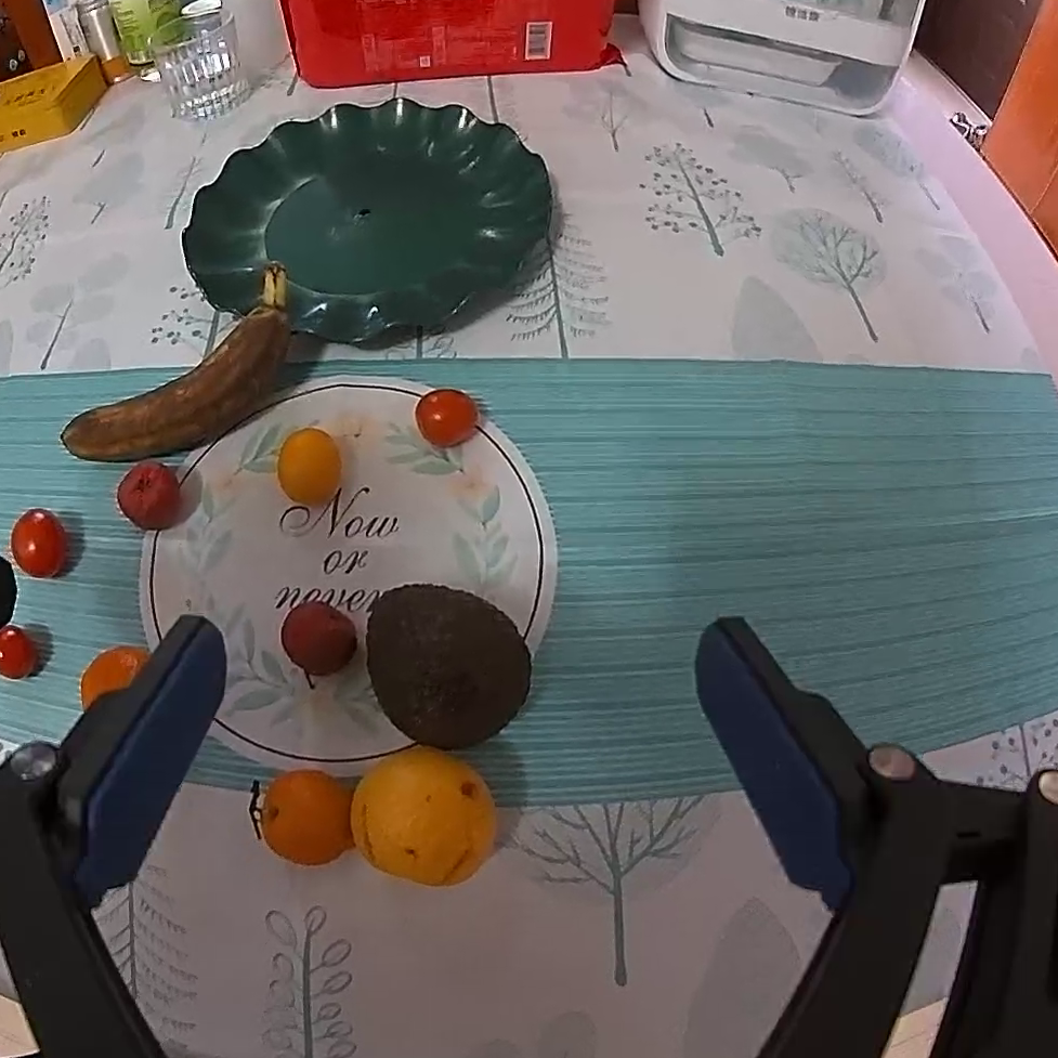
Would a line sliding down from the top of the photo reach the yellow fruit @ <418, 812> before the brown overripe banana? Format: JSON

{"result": "no"}

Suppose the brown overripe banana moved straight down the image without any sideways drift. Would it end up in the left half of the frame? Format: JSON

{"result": "yes"}

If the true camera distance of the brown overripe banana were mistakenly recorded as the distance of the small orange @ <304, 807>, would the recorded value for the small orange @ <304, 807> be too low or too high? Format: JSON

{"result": "too high"}

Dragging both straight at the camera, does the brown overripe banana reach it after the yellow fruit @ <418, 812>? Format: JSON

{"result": "yes"}

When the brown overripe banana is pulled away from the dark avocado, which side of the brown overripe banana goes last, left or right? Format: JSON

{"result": "right"}

